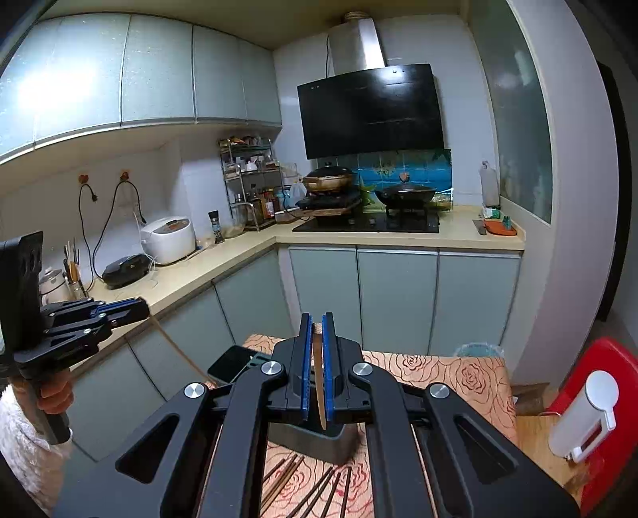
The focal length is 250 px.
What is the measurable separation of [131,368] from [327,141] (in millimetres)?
1516

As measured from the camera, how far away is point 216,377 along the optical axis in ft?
1.030

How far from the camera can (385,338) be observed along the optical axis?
1.210 meters

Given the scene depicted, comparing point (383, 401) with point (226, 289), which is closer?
point (383, 401)

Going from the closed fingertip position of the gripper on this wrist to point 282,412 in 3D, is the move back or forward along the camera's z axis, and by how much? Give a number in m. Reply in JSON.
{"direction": "back", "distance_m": 0.067}

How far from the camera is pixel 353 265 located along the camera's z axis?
113.4 centimetres

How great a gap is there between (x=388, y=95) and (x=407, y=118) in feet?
0.577

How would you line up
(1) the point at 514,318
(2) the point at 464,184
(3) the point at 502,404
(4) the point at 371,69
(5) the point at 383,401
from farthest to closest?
(2) the point at 464,184 → (4) the point at 371,69 → (1) the point at 514,318 → (3) the point at 502,404 → (5) the point at 383,401

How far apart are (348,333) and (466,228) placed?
828 mm

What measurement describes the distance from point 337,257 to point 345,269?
7.0 cm

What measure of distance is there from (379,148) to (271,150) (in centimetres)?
80.5

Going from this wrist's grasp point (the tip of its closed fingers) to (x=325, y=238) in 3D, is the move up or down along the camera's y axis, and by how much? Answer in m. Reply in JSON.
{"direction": "up", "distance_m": 0.146}

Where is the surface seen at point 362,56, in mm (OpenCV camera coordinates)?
(276, -1247, 1084)

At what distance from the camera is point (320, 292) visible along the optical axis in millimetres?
1285

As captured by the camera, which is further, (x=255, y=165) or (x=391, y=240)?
(x=255, y=165)

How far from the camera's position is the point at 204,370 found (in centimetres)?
87.7

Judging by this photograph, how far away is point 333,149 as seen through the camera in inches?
54.70

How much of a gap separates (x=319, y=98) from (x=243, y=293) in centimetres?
122.6

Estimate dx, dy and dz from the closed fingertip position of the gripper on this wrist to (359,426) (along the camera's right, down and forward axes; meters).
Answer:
(0.075, 0.254, 0.227)

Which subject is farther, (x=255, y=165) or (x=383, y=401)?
(x=255, y=165)

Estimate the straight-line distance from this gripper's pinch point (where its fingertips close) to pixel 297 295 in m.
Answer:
1.258

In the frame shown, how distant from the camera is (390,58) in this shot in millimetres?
1069

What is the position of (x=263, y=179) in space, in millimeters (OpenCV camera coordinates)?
(-362, -563, 1587)

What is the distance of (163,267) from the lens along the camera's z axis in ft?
3.450

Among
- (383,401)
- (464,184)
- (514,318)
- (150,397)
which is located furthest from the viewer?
(464,184)

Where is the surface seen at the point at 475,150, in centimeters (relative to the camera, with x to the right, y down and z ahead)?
(93.0, -65.2, 110.5)

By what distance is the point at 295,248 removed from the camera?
1.248 m
